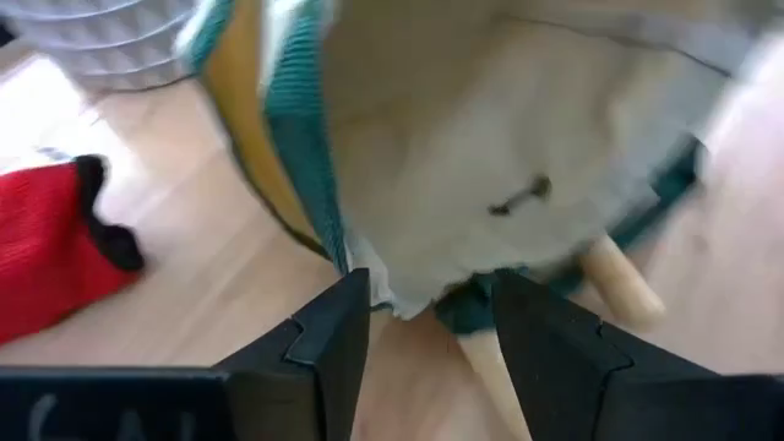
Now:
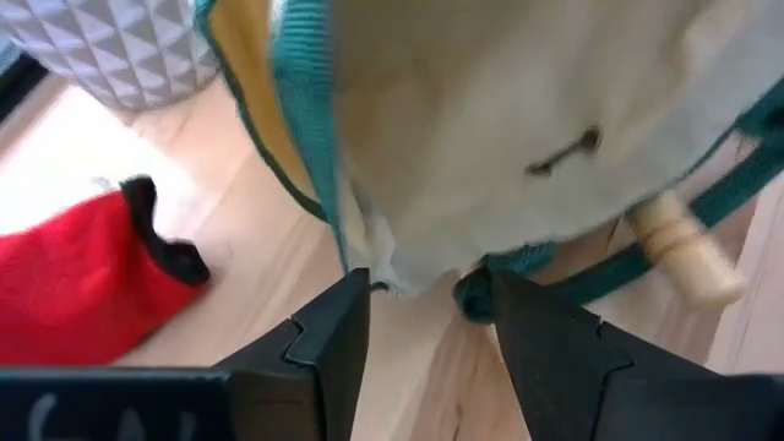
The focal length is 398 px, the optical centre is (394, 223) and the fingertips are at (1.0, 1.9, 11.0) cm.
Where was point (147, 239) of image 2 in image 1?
[89, 218]
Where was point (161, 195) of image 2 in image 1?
[113, 178]
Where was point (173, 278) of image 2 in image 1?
[107, 261]
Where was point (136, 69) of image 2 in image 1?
[111, 52]
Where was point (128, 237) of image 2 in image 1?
[69, 212]
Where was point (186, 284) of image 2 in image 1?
[119, 269]
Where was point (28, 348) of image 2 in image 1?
out of view
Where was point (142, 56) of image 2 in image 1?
[120, 42]
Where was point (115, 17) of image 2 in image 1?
[102, 1]
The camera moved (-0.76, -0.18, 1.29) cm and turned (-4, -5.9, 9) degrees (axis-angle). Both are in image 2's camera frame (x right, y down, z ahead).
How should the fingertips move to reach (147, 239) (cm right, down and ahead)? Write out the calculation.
In image 1: (89, 218)
Lens distortion: small
With the camera's turn undone = (89, 218) rotated by (4, 5.9, -9) degrees = (150, 233)
Shift in y = 233 - 239 = -6 px, too small to triangulate
Depth by eye: about 16.2 cm
Right of the camera: about -10.2 cm
Down from the camera: about 0.7 cm
Offset = (right, down, depth) - fingertips = (-10.2, 0.7, 16.2) - (1.0, 1.9, 11.0) = (-11.2, -1.2, 5.2) cm
Between the fingers? no
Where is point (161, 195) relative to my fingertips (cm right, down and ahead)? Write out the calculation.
In image 1: (113, 178)
Lens distortion: small
With the camera's turn undone = (113, 178) rotated by (4, 5.9, -9) degrees = (163, 193)
Shift in x = 163 - 161 = 2 px, too small to triangulate
Depth by eye: about 21.8 cm
Right of the camera: about -12.9 cm
Down from the camera: about -1.6 cm
Offset = (right, down, depth) - fingertips = (-12.9, -1.6, 21.8) - (1.0, 1.9, 11.0) = (-13.9, -3.5, 10.8) cm
Between the fingers? no
